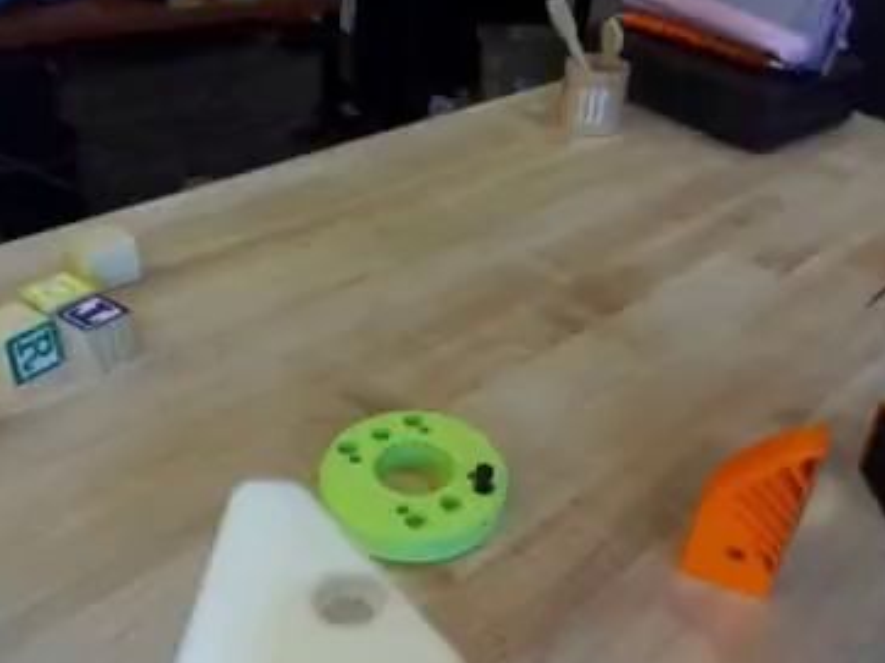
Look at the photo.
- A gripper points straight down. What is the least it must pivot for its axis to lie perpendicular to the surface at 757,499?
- around 89 degrees
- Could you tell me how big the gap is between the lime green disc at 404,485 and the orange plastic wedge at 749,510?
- around 8 cm
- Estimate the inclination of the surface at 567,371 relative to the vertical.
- around 90 degrees
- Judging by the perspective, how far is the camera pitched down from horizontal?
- around 34 degrees
